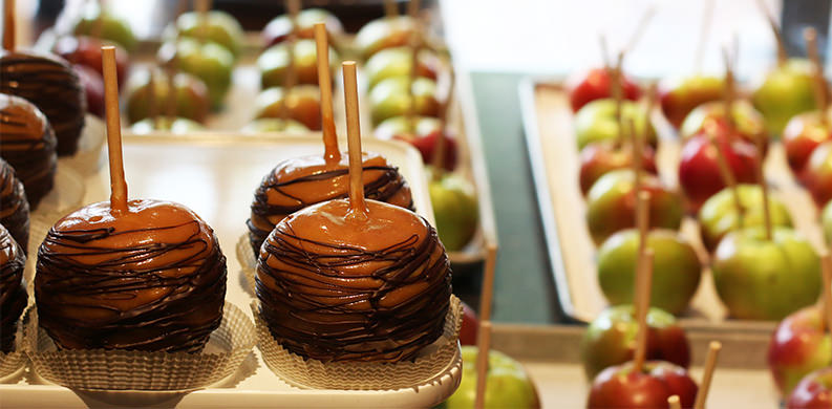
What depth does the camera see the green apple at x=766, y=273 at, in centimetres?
119.0 cm.
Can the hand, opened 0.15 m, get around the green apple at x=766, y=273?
Yes.
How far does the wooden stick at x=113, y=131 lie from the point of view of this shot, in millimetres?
719 mm.
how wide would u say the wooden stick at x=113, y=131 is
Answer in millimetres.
6 mm.
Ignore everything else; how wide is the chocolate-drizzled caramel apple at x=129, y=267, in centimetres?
8.4 cm.
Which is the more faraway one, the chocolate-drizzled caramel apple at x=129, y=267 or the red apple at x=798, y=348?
The red apple.
